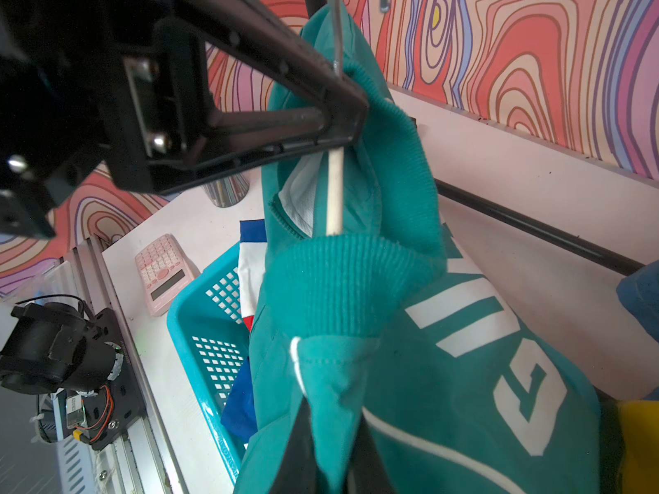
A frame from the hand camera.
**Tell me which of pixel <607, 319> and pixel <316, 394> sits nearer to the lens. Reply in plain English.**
Of pixel <607, 319> and pixel <316, 394>, the shallower in depth is pixel <316, 394>.

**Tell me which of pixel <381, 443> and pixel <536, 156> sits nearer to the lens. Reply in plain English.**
Of pixel <381, 443> and pixel <536, 156>, the shallower in depth is pixel <381, 443>.

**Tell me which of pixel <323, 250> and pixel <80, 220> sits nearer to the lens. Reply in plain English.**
Of pixel <323, 250> and pixel <80, 220>, the shallower in depth is pixel <323, 250>.

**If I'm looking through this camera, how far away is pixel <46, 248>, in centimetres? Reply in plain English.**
The camera sees pixel <46, 248> at a depth of 54.3cm.

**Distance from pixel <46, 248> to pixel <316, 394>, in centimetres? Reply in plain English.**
The estimated distance from pixel <46, 248> to pixel <316, 394> is 73.2cm.

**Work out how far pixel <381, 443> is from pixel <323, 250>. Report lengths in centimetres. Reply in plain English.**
The estimated distance from pixel <323, 250> to pixel <381, 443> is 7.1cm.

